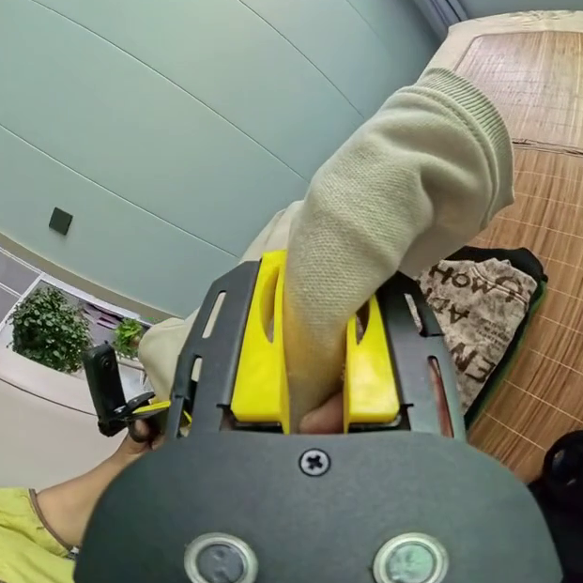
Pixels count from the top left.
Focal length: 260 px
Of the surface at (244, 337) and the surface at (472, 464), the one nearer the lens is the surface at (472, 464).
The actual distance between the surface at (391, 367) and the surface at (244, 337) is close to 5 cm.
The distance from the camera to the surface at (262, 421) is 6 cm.
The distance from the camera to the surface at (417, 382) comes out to 7 cm.
